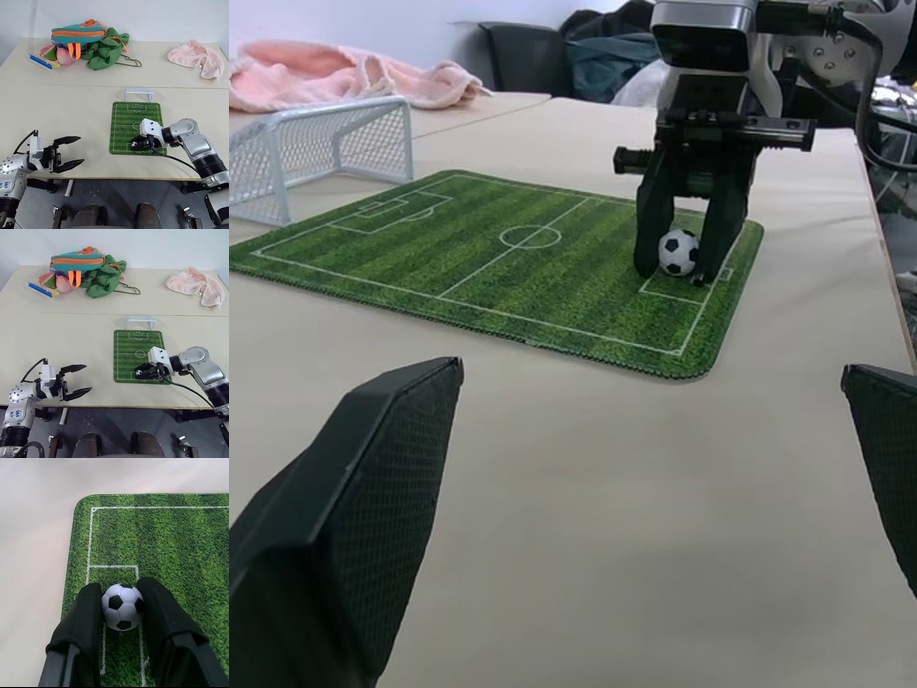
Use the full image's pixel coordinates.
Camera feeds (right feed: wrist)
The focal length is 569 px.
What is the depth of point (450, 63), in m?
0.65
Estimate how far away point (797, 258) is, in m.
0.30
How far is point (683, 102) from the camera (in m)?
0.27
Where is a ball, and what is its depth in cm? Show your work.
Position in the image: (679, 253)
Opposite edges: (673, 275), (680, 229)
Size in the image = sqrt((680 - 673)^2 + (275 - 229)^2) = 47 px
Physical size ≈ 2.1 cm
Depth = focal length * physical size / size in the image = 569 * 2.1 / 47 = 25.4 cm
